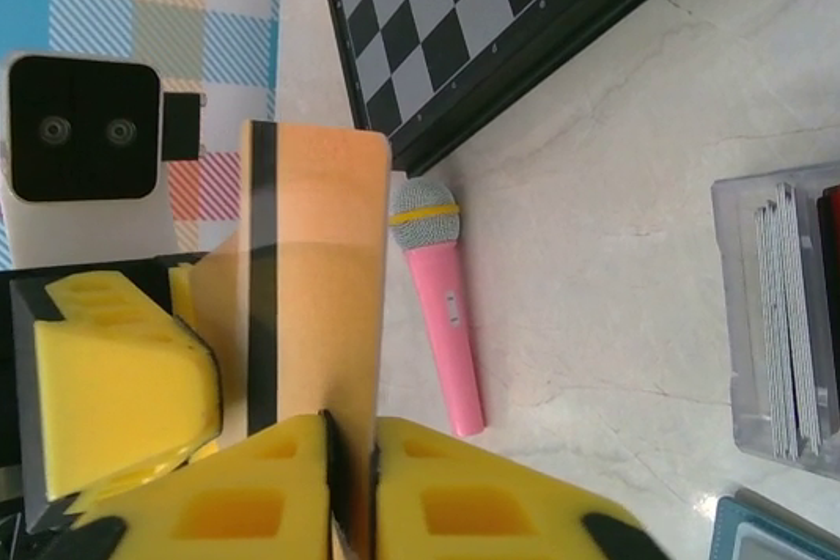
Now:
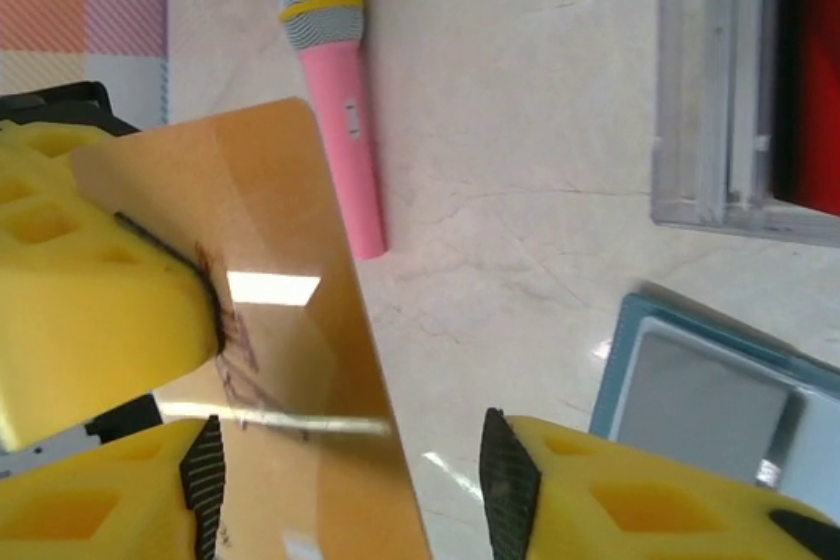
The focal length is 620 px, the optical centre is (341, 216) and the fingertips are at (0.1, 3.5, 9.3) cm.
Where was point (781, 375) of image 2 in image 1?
out of view
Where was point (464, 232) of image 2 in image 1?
[561, 418]
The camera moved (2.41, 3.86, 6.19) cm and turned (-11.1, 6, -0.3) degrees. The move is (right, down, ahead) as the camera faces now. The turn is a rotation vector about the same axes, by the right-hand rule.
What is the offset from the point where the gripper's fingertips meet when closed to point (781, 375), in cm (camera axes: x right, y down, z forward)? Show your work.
Same point in image 1: out of view, so can't triangulate
Estimated depth ≈ 20.3 cm
Right of the camera ≈ 14.6 cm
Down from the camera ≈ 5.3 cm
From the fingertips = (right, down, depth) - fingertips = (14.6, 5.3, 20.3) - (0.1, 3.5, 9.3) = (14.5, 1.8, 11.0) cm
If I closed now, would that point be between the fingertips? no
